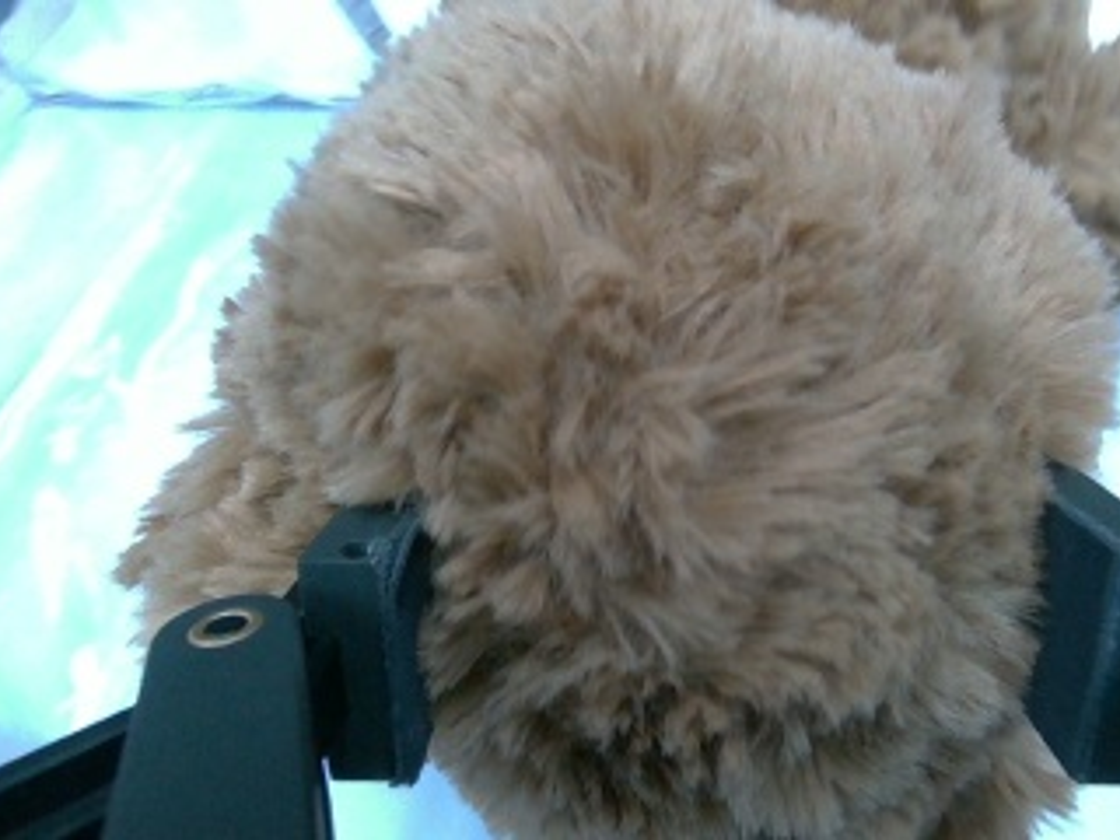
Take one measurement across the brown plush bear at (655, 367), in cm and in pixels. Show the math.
Actual size ~ 8.9 cm
Endpoints: (276, 225), (1039, 512)
Size in pixels = sqrt((1039 - 276)**2 + (512 - 225)**2) = 815 px
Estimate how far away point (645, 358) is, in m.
0.075
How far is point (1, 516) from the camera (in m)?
0.231
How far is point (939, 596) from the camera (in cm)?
8.0
